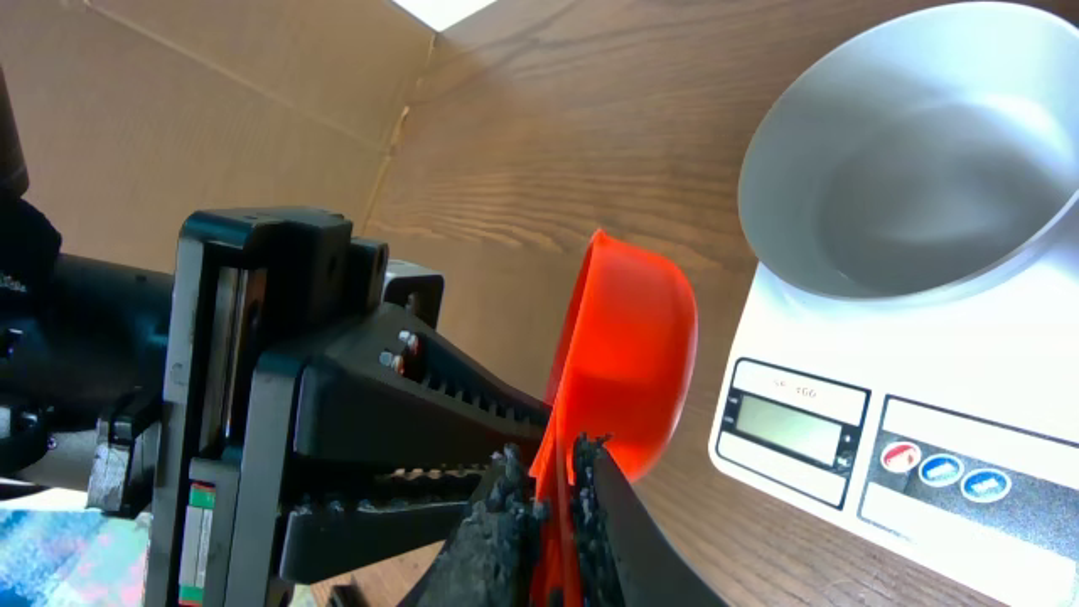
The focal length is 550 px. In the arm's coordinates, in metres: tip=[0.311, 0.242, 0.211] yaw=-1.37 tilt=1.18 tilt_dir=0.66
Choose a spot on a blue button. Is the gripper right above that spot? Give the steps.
Blue button: pixel (987, 483)
Going straight down, the gripper lands at: (929, 579)
Offset right in the picture ≈ 0.035 m
Offset up in the picture ≈ 0.030 m
Picture right, in the arm's axes = (cos(yaw), sin(yaw)) = (cos(-1.37), sin(-1.37)) = (0.199, -0.980)
Picture up, in the arm's axes = (-sin(yaw), cos(yaw)) = (0.980, 0.199)
Move = offset right * picture right + offset up * picture up = 0.035 * (0.199, -0.980) + 0.030 * (0.980, 0.199) = (0.036, -0.028) m
Goal = tip + move = (0.311, 0.242) + (0.036, -0.028) = (0.347, 0.214) m
Distance to move = sqrt(0.036^2 + (-0.028)^2) = 0.046 m
Lined up (within 0.02 m)? 0.046 >= 0.02, so no
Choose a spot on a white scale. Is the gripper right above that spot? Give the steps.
White scale: pixel (897, 422)
Going straight down, the gripper lands at: (929, 579)
Offset right in the picture ≈ 0.014 m (as if seen from straight overhead; perspective puts the point's pixel left of the landing spot)
Offset up in the picture ≈ 0.057 m
Picture right, in the arm's axes = (cos(yaw), sin(yaw)) = (cos(-1.37), sin(-1.37)) = (0.199, -0.980)
Picture up, in the arm's axes = (-sin(yaw), cos(yaw)) = (0.980, 0.199)
Move = offset right * picture right + offset up * picture up = 0.014 * (0.199, -0.980) + 0.057 * (0.980, 0.199) = (0.059, -0.002) m
Goal = tip + move = (0.311, 0.242) + (0.059, -0.002) = (0.370, 0.240) m
Distance to move = sqrt(0.059^2 + (-0.002)^2) = 0.059 m
Lined up (within 0.02 m)? 0.059 >= 0.02, so no
